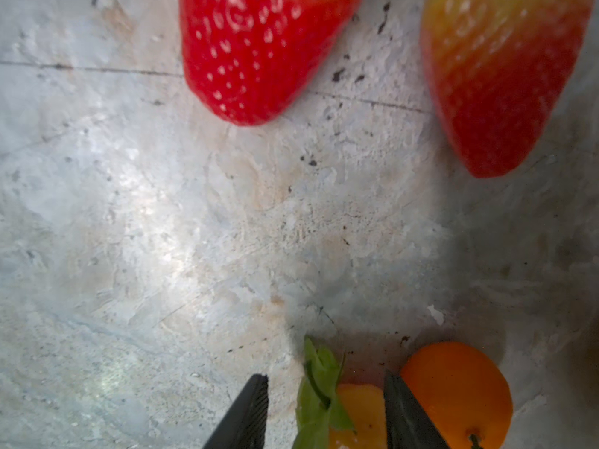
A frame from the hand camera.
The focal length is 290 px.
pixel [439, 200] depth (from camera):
4.0in.
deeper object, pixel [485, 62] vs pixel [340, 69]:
Pixel [340, 69].
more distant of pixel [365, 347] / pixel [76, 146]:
Pixel [365, 347].
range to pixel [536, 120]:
2.9in.
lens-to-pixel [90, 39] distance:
3.3in.
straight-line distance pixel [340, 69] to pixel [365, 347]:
3.9in.
